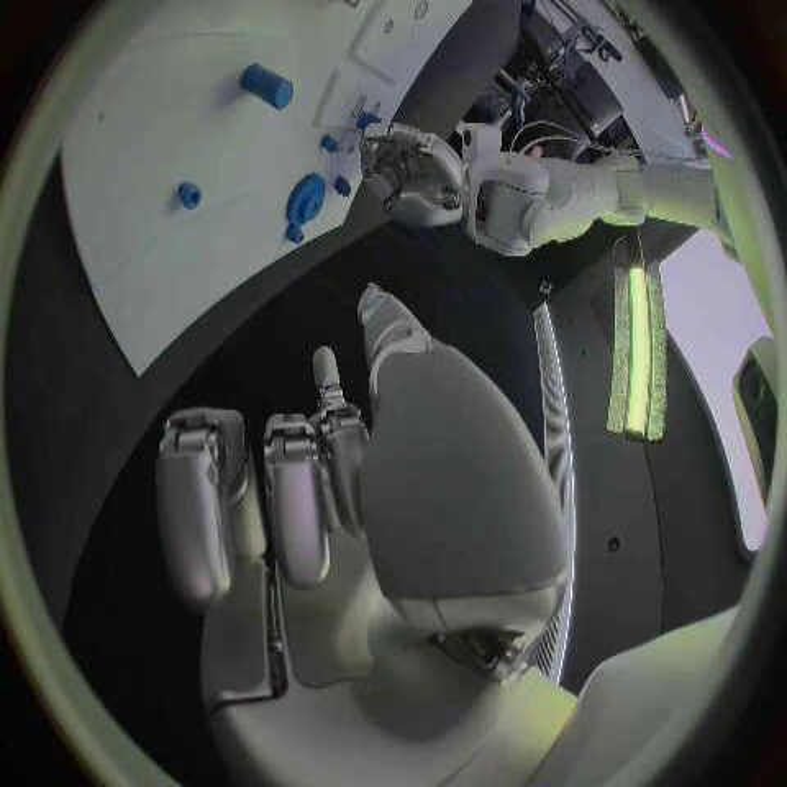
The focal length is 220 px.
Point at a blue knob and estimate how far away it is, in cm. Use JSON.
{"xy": [307, 199], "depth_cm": 21.7}
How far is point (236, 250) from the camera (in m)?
0.18
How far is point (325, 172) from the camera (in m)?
0.23
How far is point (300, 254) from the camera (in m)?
0.34
